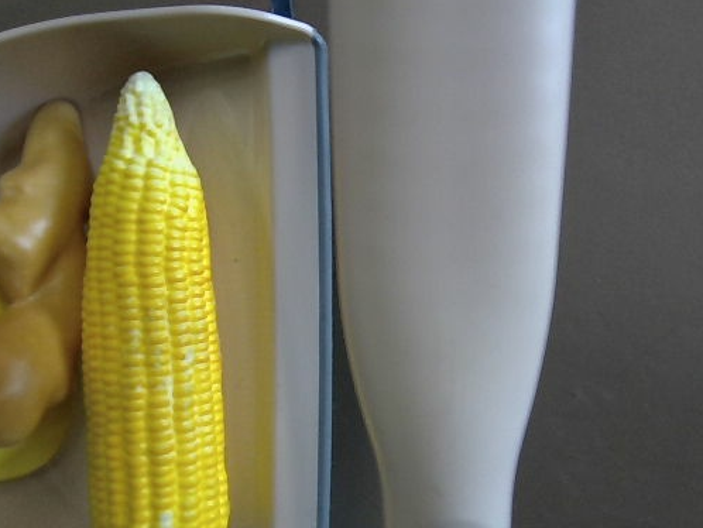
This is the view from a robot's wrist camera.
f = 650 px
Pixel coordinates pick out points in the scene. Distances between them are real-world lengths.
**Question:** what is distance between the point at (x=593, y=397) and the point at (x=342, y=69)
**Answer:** 22.5 centimetres

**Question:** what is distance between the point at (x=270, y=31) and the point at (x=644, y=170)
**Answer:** 16.1 centimetres

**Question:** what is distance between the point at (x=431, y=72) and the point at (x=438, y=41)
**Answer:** 0.5 centimetres

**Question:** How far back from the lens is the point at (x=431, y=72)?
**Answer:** 9.8 centimetres

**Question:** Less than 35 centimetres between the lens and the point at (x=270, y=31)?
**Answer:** yes

